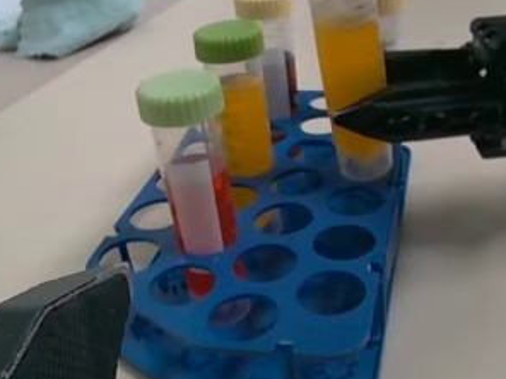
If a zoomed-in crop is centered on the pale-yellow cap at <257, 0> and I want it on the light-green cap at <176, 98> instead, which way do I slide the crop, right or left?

Left.

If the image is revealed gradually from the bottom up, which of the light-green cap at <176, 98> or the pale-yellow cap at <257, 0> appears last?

The pale-yellow cap.

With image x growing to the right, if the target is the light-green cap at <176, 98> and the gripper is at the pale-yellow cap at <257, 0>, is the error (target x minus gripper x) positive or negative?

Negative.

